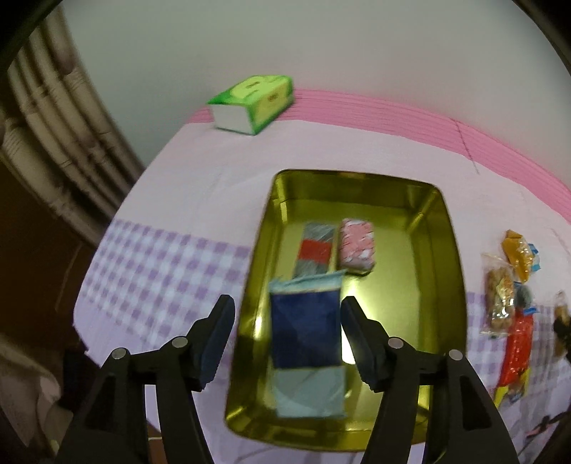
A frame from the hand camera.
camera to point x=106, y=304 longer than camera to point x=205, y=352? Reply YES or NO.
YES
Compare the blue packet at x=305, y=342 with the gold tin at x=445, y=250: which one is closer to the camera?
the blue packet
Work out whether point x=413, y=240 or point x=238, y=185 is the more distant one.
point x=238, y=185
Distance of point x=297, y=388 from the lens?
13.7cm
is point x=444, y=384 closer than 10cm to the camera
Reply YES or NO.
YES
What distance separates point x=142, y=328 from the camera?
19.3cm
